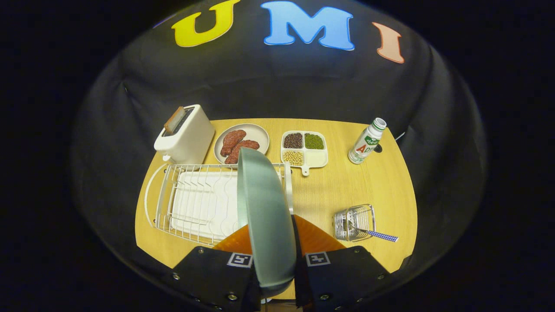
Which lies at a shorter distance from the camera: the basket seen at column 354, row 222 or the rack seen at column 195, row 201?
Should be the basket.
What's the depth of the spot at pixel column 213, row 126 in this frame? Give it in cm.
Approximately 57.2 cm.
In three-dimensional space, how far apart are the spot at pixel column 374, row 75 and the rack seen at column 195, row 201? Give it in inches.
About 35.5 in.
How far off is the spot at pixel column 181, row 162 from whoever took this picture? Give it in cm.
It's 36.8 cm away.
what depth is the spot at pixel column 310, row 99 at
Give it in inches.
Looks like 22.9 in.
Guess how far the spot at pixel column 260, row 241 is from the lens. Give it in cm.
6.9 cm, roughly.
